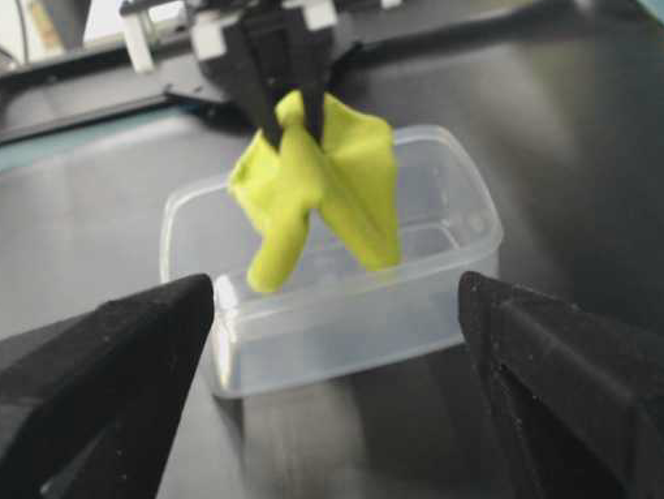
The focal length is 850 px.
Input: Give a pixel on the towel, and its distance along the optical axis in centimeters. Format: JSON
Output: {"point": [324, 184], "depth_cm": 42.2}
Input: Do you have the container in sight? Format: JSON
Output: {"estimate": true}
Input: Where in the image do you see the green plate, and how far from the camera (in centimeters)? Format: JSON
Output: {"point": null, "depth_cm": null}
